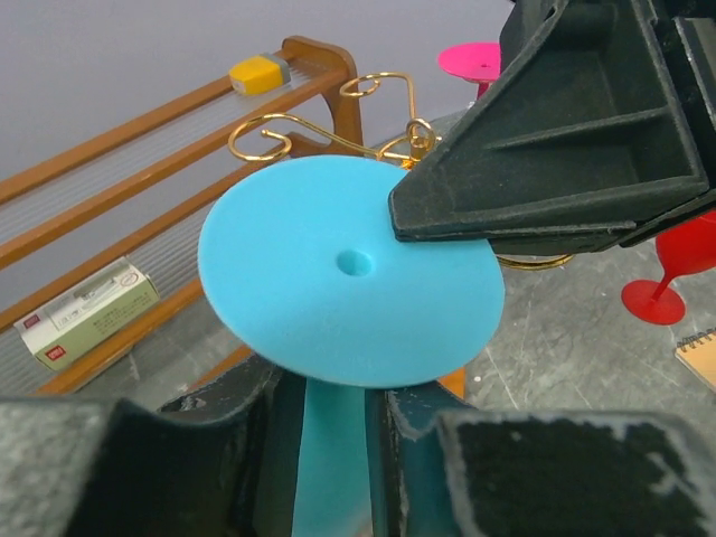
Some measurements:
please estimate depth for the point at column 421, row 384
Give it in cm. Roughly 9.1 centimeters.
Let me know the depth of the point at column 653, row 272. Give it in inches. Around 23.8 inches.
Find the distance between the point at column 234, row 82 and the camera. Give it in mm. The point at column 234, row 82 sits about 437 millimeters away.
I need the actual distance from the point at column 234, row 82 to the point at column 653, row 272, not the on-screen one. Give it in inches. Straight line: 23.4 inches.
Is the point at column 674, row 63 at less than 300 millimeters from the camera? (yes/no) yes
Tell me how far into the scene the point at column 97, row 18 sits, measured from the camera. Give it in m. 0.530 meters.
